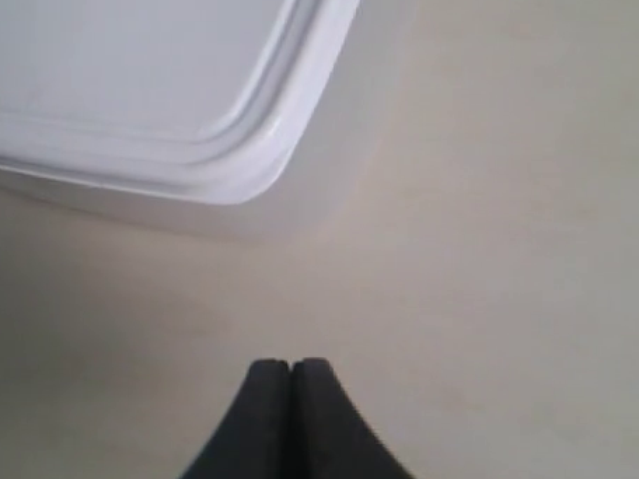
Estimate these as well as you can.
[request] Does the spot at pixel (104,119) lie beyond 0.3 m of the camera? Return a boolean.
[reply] False
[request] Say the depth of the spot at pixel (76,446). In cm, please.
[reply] Roughly 22.6 cm.
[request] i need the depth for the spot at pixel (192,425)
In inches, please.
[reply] Close to 8.4 in.
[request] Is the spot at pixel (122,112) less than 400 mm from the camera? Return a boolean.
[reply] True
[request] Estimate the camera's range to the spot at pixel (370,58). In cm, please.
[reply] Maybe 23.7 cm.
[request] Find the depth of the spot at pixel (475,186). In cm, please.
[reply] It's roughly 20.9 cm from the lens.
